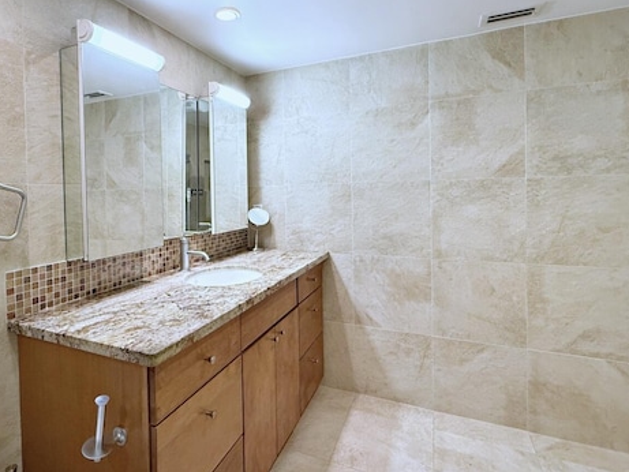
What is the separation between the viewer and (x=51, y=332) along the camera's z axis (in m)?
0.97

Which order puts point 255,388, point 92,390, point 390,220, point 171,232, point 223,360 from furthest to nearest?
point 390,220 > point 171,232 > point 255,388 > point 223,360 > point 92,390

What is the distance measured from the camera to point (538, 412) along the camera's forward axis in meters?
2.17

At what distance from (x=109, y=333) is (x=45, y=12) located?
1.18 metres

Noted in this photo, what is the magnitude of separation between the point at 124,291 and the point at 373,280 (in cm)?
149

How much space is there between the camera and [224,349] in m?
1.24

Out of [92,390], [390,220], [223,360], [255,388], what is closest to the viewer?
[92,390]

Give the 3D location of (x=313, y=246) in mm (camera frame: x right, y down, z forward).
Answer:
(-33, 56, 2415)

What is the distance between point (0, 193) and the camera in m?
0.98

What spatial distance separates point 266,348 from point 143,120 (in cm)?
121

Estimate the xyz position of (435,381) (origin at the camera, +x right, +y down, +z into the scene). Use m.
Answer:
(0.70, 0.86, 2.30)

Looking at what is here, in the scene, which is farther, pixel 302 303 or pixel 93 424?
pixel 302 303

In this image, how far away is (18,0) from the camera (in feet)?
3.17

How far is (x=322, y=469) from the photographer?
1.80m

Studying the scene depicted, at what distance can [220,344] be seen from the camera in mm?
1215

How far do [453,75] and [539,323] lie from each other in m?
1.45

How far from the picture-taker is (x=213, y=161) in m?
2.05

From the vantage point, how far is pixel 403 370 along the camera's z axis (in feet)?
7.71

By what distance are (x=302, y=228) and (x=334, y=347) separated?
0.83 meters

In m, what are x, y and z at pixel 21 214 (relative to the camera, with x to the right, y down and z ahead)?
(-0.98, -0.07, 1.00)

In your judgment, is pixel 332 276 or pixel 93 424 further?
pixel 332 276

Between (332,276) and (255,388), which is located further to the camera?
(332,276)

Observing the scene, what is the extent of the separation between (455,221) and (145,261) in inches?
68.8
